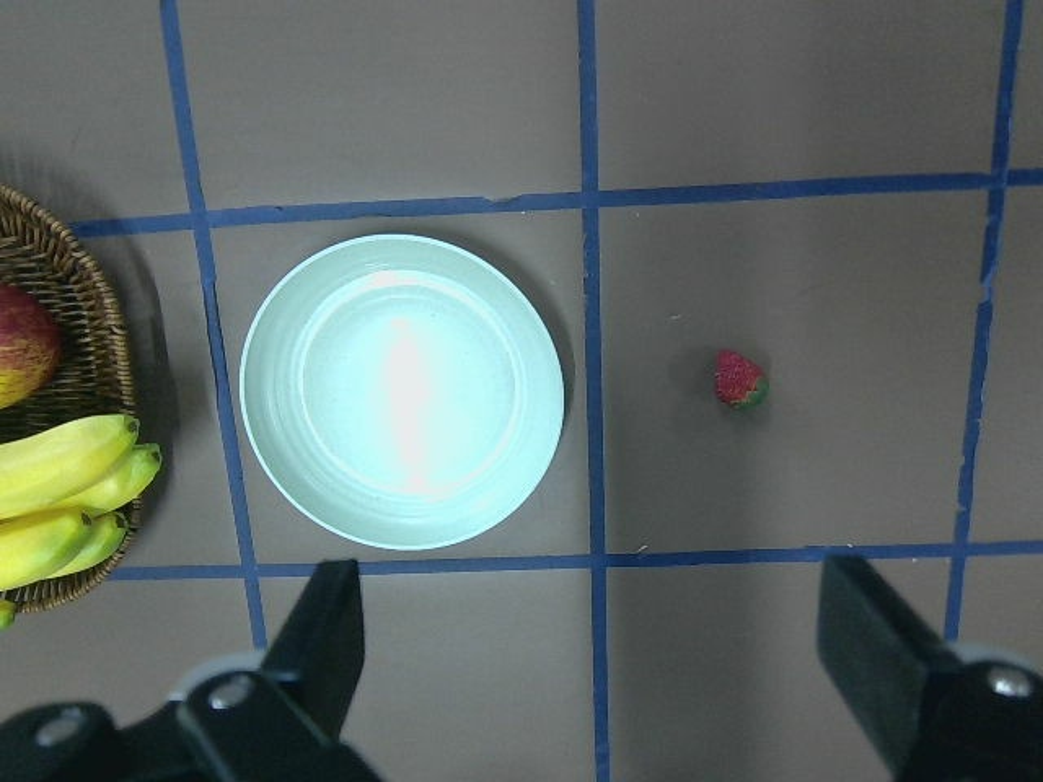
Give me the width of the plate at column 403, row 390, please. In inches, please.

around 7.7 inches

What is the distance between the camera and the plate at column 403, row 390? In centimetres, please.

around 47.9 centimetres

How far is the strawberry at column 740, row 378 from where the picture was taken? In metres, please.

around 0.452 metres

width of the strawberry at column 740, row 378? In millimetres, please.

around 29 millimetres

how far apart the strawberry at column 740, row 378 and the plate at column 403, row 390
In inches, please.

around 8.1 inches

